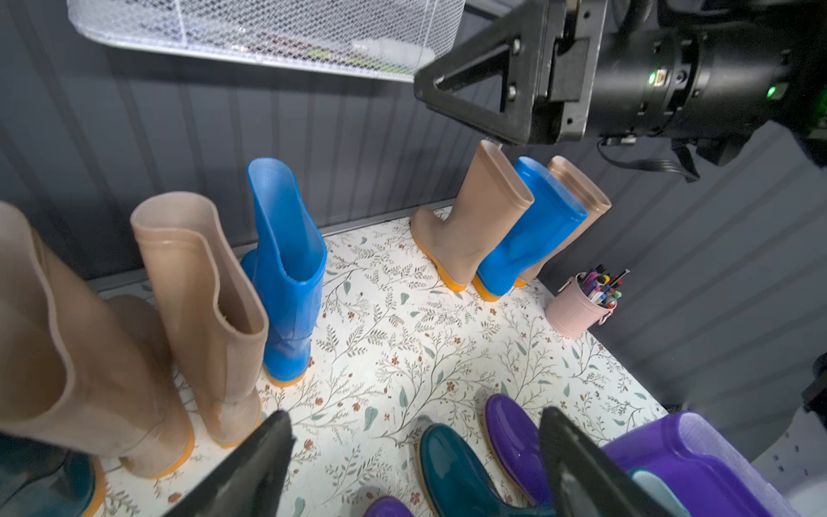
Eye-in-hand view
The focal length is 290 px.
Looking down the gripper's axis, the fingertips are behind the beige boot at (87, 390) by 5.4 centimeters.
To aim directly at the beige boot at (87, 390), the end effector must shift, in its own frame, down.
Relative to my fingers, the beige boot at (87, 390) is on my left.
